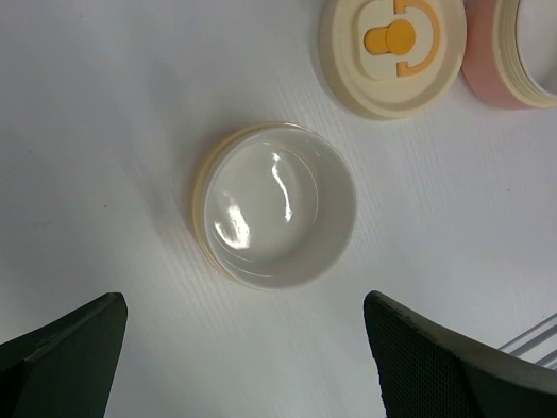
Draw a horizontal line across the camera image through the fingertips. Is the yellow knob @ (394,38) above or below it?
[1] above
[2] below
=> 1
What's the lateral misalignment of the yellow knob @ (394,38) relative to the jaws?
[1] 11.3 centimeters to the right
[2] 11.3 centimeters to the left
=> 1
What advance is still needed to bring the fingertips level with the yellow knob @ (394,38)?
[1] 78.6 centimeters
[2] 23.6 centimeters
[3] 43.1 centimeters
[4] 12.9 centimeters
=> 2
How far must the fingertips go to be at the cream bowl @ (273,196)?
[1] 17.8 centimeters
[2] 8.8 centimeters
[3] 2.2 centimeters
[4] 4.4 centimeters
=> 1
